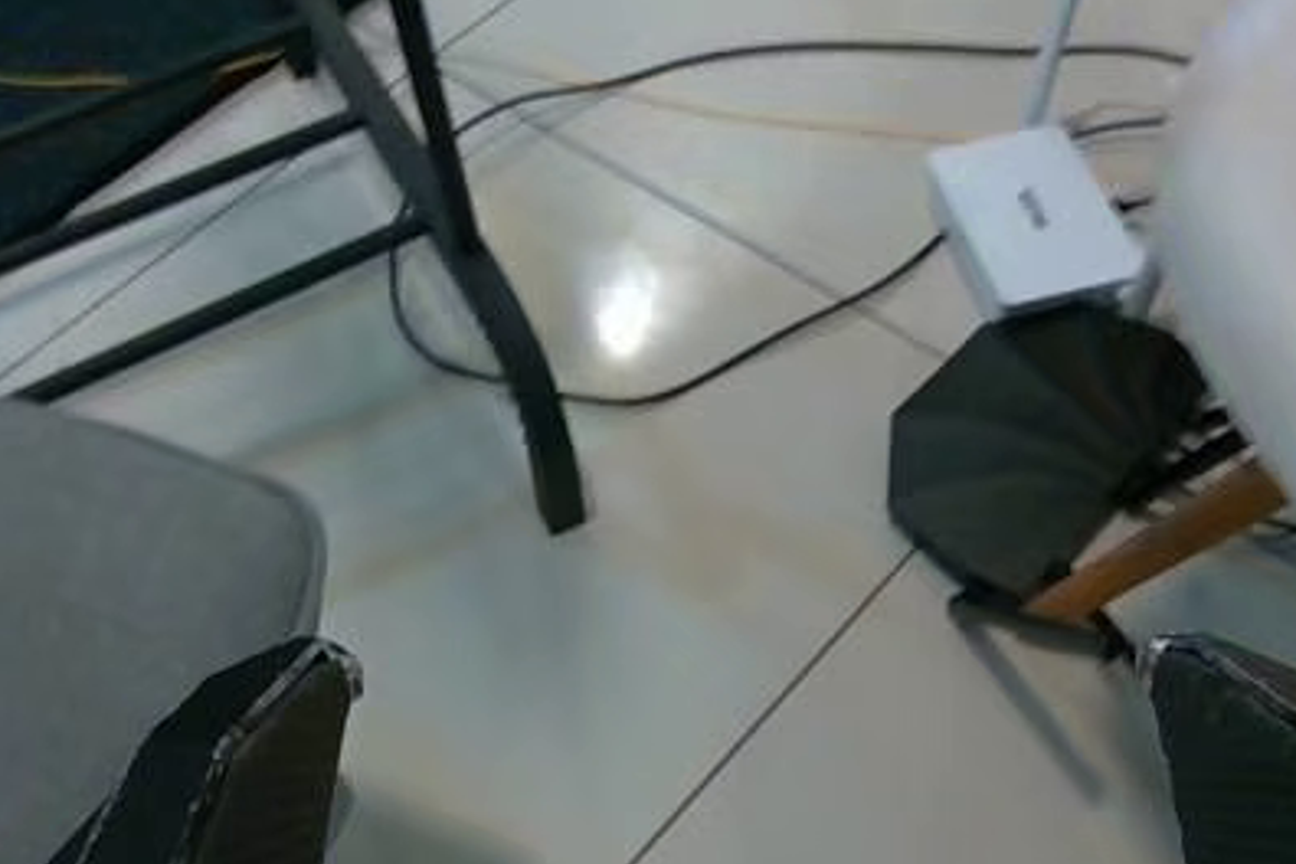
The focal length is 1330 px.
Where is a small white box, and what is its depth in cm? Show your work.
Pixel: (1032, 224)
Endpoints: (952, 238), (1108, 201)
Apparent span = sqrt((1108 - 952)^2 + (238 - 201)^2) = 160 px
True span ≈ 10.7 cm
Depth = focal length * true span / apparent span = 1330 * 10.7 / 160 = 88.9 cm
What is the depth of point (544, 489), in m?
0.80
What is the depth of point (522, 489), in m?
0.84
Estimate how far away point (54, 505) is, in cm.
41.0
